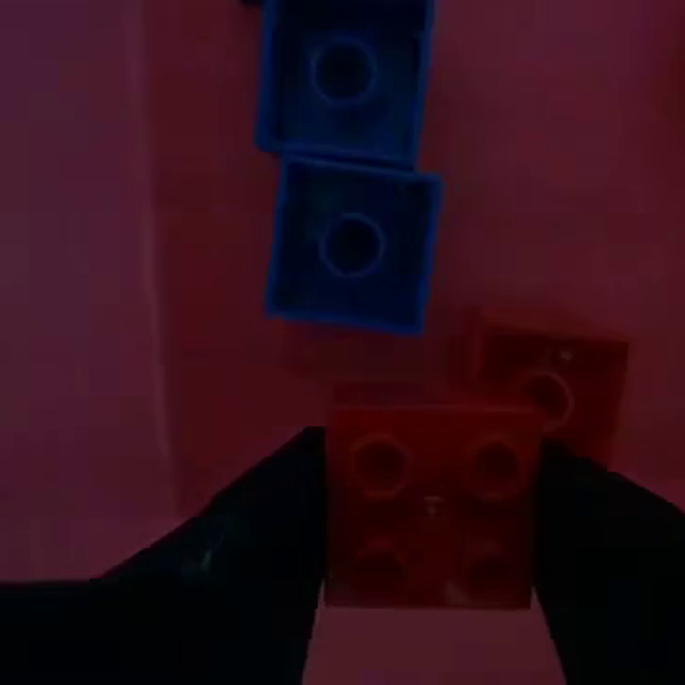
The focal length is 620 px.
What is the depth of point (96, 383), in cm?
15.7
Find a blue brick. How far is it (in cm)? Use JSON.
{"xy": [356, 212], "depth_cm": 12.6}
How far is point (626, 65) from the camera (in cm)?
14.1
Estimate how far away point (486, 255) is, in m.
0.148
